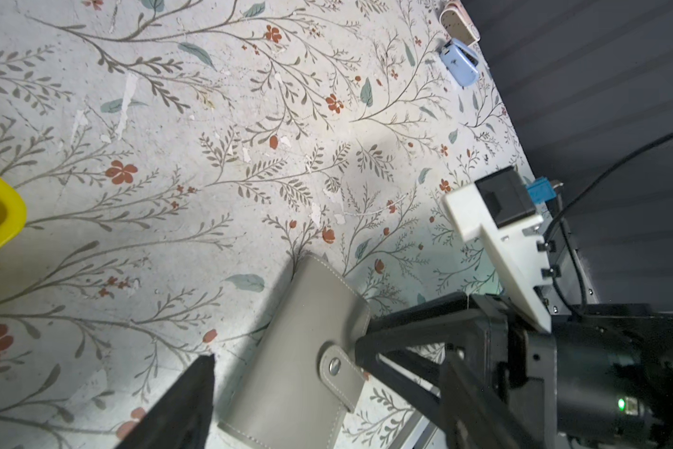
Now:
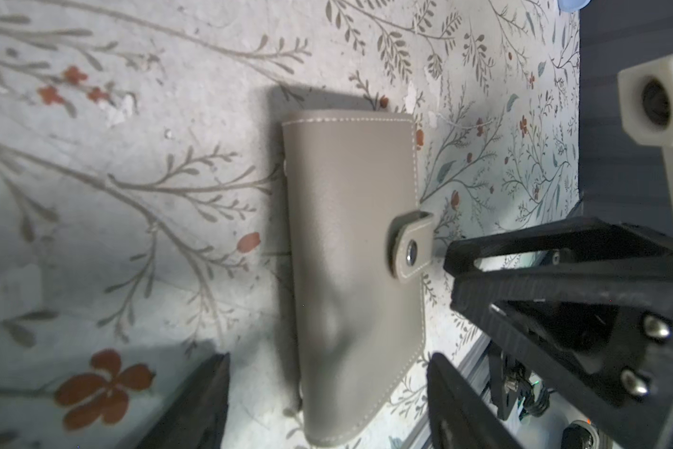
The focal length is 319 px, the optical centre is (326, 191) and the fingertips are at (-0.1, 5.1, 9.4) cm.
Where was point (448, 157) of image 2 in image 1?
[362, 238]
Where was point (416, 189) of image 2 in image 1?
[336, 272]
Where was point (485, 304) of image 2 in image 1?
[374, 356]
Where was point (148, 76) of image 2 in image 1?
[144, 267]
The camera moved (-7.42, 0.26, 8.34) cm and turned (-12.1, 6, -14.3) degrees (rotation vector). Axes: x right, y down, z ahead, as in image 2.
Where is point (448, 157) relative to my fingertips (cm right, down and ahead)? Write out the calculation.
Match in image 1: (362, 238)
Lens distortion: small
Without the rotation = (362, 238) rotated by (12.1, -6, 14.3) degrees = (324, 174)
Parallax in x = 324 - 448 = -124 px
Pixels from centre = 324 - 326 = -2 px
Depth = (focal length × move right - pixels from centre × move ahead) / parallax = (319 × (-7.42) - (-2) × 8.34) / (-124) = (-2366.98 - (-16.68)) / (-124) = -2350.3 / (-124) = 19.0 cm
Right of the camera = (x - centre x) × depth / focal length = (448 - 326) × 19.0 / 319 = 7.3 cm
Down from the camera = (y - centre y) × depth / focal length = (157 - 191) × 19.0 / 319 = -2.0 cm
From the fingertips = (right, down, depth) - fingertips = (7.3, -2.0, 19.0) - (-0.1, 5.1, 9.4) = (7.4, -7.1, 9.6) cm
Between the fingers? no
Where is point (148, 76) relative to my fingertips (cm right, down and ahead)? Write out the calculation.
Match in image 1: (144, 267)
Lens distortion: small, but non-square pixels can throw off triangulation
Depth by eye ≈ 8.0 cm
Right of the camera ≈ -4.5 cm
Down from the camera ≈ -2.7 cm
From the fingertips = (right, down, depth) - fingertips = (-4.5, -2.7, 8.0) - (-0.1, 5.1, 9.4) = (-4.4, -7.8, -1.4) cm
Between the fingers? no
